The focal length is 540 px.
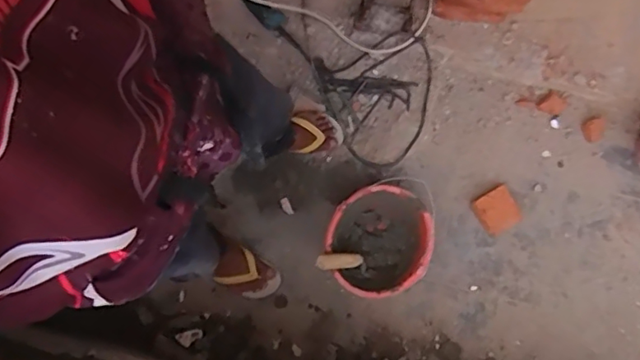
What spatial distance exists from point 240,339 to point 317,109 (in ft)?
2.016

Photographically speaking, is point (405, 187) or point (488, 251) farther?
point (488, 251)

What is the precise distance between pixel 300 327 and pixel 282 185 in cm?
36.5

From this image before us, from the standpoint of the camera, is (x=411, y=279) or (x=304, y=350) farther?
(x=304, y=350)

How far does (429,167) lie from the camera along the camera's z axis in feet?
4.734

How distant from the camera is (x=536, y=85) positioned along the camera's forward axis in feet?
4.914

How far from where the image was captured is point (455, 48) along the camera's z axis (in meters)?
1.470

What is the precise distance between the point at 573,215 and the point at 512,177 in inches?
7.34

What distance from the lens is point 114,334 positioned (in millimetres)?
1322

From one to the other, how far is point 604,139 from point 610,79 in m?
0.181

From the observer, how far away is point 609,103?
4.894ft

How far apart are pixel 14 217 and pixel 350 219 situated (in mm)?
1097

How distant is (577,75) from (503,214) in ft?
1.447

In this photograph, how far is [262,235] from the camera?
4.684ft

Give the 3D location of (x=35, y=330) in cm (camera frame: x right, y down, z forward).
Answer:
(-63.0, 33.3, 125.7)

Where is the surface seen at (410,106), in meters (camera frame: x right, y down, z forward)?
(0.252, -0.204, 1.490)

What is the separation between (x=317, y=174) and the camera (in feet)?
4.746

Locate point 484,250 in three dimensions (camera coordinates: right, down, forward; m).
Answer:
(0.434, 0.185, 1.426)

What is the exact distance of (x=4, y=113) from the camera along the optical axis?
247mm

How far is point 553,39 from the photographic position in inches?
57.96

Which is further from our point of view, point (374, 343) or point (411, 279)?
point (374, 343)
